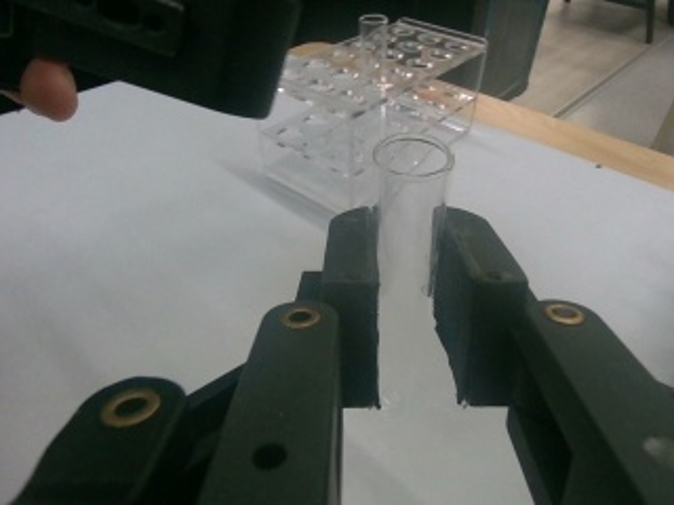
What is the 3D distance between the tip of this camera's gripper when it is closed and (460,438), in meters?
0.10

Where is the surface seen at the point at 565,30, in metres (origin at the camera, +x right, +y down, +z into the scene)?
(1.448, -1.408, 2.776)

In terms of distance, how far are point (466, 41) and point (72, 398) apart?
0.33 m

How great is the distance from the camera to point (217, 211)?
0.970 feet

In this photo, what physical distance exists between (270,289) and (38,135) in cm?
25.3

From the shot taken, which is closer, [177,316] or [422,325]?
[422,325]

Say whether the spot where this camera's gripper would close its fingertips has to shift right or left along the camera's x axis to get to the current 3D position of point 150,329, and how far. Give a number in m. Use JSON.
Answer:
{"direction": "left", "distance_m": 0.107}

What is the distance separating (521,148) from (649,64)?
2.74 metres

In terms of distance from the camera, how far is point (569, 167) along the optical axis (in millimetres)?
330

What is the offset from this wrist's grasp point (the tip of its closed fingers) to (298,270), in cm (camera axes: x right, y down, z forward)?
(-3.8, 0.3, 14.4)

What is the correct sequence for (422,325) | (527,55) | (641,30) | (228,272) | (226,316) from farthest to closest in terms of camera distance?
(641,30), (527,55), (228,272), (226,316), (422,325)

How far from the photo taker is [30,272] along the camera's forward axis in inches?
10.14

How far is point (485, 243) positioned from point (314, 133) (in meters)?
0.22

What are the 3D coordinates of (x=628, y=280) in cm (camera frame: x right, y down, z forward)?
(16.4, 1.6, 24.4)

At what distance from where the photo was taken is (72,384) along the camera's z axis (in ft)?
0.68

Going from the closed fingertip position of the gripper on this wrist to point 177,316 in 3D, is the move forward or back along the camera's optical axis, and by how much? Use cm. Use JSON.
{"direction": "forward", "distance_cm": 12.1}

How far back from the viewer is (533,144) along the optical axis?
1.163 ft

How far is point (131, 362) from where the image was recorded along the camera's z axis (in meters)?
0.21

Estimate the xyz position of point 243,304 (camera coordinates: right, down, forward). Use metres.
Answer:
(-0.047, 0.026, 0.238)

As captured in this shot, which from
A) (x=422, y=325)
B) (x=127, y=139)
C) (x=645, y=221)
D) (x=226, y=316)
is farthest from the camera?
(x=127, y=139)

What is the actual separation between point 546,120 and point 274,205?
0.958ft

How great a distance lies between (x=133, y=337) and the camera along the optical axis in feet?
0.73

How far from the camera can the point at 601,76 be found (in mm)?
2233

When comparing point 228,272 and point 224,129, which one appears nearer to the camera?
point 228,272

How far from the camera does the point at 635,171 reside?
36.3 centimetres

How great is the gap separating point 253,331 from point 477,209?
163 millimetres

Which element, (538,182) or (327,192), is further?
(538,182)
